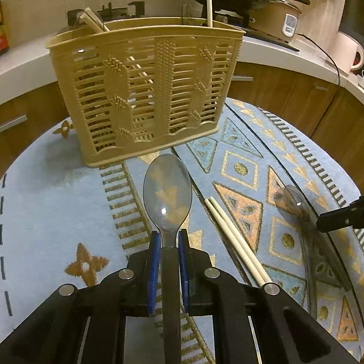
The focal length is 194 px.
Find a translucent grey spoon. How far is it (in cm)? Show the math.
Position in the image: (166, 195)
Edges: (143, 203), (192, 198)
Apparent size = √((192 - 143)² + (203 - 198)²) = 49 px
Real size ≈ 3.3 cm
Depth = focal length × real size / apparent size = 194 × 3.3 / 49 = 13.1 cm
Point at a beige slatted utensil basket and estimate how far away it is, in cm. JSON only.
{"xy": [145, 87], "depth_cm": 15.8}
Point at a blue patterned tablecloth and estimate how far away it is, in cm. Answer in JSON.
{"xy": [44, 208], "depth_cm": 18.2}
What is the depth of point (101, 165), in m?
0.215
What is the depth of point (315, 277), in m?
0.152
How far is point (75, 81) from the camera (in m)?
0.126
